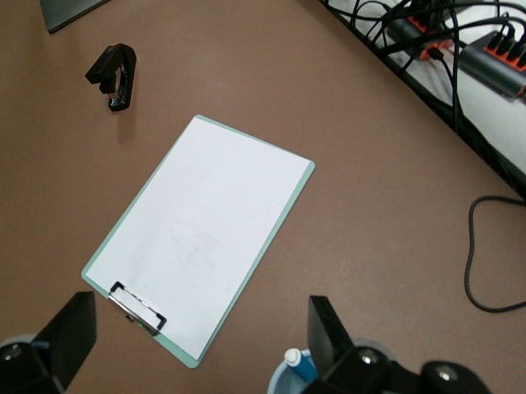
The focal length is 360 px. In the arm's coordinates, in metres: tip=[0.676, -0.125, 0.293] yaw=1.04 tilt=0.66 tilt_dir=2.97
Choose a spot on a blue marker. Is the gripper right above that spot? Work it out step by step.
Blue marker: pixel (301, 364)
Where the gripper would land: (287, 340)
Error right in the picture ≈ 0.023 m
Error up in the picture ≈ -0.026 m
Picture right, in the arm's axes = (cos(yaw), sin(yaw)) = (cos(1.04), sin(1.04)) = (0.506, 0.862)
Picture up, in the arm's axes = (-sin(yaw), cos(yaw)) = (-0.862, 0.506)
Move = error right · picture right + error up · picture up = 0.023 · (0.506, 0.862) + (-0.026) · (-0.862, 0.506) = (0.034, 0.007) m
Goal = tip + move = (0.676, -0.125) + (0.034, 0.007) = (0.710, -0.118) m
Distance to move = √(0.034² + 0.007²) = 0.035 m
Lined up (within 0.02 m)? 0.035 ≥ 0.02, so no
